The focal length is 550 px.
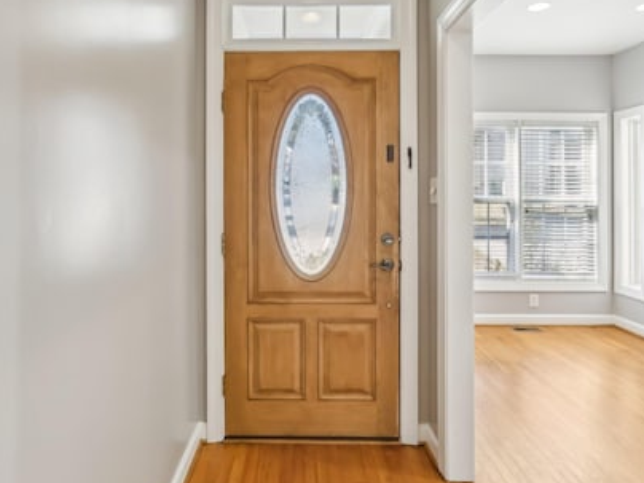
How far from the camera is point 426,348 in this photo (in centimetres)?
312

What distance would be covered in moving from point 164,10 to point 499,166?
14.9 ft

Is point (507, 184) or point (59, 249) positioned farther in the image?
point (507, 184)

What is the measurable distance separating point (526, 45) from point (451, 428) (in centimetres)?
423

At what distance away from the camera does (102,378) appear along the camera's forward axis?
1595 millimetres

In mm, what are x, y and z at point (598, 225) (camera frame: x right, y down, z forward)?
(2937, -183, 6042)

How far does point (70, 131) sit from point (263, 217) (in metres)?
1.82

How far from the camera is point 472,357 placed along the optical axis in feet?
8.91

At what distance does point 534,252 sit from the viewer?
609 cm

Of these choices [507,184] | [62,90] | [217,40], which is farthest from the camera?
[507,184]

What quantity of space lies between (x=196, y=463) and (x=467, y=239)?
176 cm

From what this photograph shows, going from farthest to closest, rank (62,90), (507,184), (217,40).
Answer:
(507,184) → (217,40) → (62,90)

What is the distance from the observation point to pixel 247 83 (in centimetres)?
305

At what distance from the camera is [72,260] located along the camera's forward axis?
1354 mm

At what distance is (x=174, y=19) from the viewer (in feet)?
8.01

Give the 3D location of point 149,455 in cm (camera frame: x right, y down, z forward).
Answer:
(-65, 79, 210)

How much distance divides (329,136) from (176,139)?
3.05 ft

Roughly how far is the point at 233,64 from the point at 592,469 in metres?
2.81

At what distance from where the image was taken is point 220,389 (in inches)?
123

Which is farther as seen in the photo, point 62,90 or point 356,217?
point 356,217

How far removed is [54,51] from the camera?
1216 mm

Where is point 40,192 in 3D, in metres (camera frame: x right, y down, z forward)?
(-0.61, -0.11, 1.17)

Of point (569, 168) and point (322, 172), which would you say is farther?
point (569, 168)
